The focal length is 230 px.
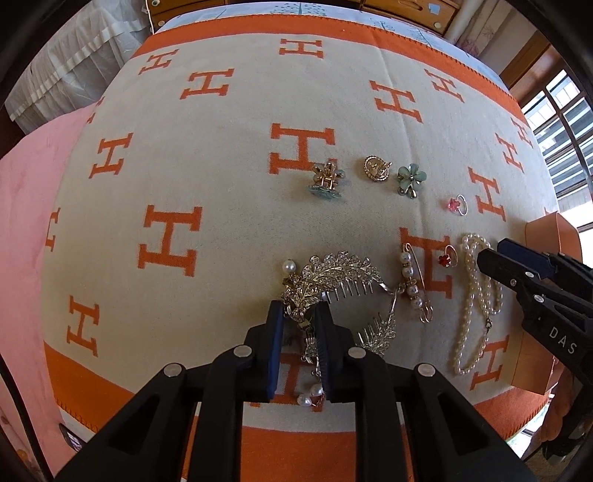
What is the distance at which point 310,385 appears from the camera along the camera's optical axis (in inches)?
4.74

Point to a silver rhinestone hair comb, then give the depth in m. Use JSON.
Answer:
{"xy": [334, 276], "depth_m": 0.129}

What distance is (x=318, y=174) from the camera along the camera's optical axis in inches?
5.18

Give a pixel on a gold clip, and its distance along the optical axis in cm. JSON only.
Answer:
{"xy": [326, 180], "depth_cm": 12.8}

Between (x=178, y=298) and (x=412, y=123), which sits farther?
(x=412, y=123)

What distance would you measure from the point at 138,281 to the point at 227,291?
0.07m

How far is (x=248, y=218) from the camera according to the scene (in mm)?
135

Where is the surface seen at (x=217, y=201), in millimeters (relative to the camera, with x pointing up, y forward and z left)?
(32, 136, 49)

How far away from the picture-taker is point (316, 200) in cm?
13.8

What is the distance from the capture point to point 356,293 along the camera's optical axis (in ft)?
0.42

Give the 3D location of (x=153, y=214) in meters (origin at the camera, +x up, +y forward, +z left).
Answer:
(0.025, 0.133, 0.096)

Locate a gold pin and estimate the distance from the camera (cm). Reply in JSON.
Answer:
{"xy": [413, 282], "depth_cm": 13.1}

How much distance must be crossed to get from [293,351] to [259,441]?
0.242ft

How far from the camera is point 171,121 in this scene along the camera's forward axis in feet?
0.48

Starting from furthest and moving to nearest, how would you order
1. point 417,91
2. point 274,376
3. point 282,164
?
1. point 417,91
2. point 282,164
3. point 274,376

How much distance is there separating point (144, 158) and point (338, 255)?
0.534 ft

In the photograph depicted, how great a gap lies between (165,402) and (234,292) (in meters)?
0.08

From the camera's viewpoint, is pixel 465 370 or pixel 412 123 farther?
pixel 412 123

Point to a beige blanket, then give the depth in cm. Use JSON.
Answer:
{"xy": [222, 193], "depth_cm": 13.7}

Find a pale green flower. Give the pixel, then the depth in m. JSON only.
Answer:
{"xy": [410, 180], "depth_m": 0.133}

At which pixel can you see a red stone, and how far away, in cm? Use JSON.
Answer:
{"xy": [447, 257], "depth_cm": 12.7}

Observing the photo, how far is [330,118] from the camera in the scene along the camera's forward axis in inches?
5.90

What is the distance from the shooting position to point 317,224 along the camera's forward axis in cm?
13.6
